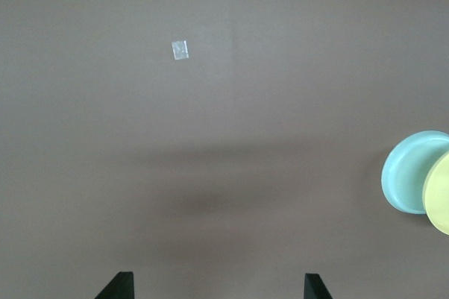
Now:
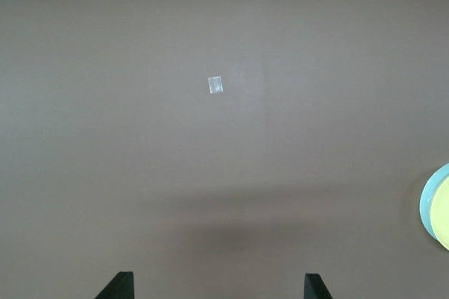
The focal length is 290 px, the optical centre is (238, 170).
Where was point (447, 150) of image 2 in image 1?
[411, 121]
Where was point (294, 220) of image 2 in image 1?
[263, 191]
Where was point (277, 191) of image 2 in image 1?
[246, 162]
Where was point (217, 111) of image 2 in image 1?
[183, 79]
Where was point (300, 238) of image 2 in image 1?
[268, 208]
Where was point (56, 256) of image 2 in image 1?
[16, 233]
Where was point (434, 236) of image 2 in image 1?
[393, 204]
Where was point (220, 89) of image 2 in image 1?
[185, 54]
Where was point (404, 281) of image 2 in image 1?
[364, 245]
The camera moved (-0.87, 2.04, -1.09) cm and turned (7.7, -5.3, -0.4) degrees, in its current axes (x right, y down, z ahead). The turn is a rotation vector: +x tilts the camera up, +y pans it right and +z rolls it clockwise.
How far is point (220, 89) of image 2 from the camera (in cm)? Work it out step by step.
Match in image 1: (185, 54)
Lens distortion: small
Corrected for the turn = (185, 54) rotated by (-7.7, 5.3, 0.4) degrees = (215, 98)
Disparity in y = 98 - 89 = 9 px, too small to triangulate
Depth by eye ~ 54.8 cm
